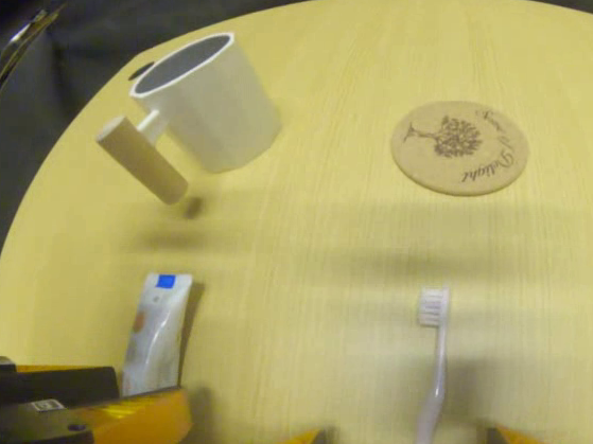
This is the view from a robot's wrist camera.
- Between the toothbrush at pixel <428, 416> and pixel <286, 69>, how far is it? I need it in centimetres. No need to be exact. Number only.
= 34
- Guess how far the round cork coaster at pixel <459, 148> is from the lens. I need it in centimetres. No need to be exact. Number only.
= 20
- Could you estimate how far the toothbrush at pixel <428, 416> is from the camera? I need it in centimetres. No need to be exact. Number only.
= 12
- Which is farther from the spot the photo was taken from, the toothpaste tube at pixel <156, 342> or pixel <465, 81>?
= pixel <465, 81>
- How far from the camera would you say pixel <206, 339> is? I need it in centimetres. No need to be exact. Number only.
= 19
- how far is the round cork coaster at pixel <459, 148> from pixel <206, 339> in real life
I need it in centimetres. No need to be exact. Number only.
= 21
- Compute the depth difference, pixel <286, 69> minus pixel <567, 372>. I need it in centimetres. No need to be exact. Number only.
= 20
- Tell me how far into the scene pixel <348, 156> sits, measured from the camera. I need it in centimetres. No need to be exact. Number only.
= 22
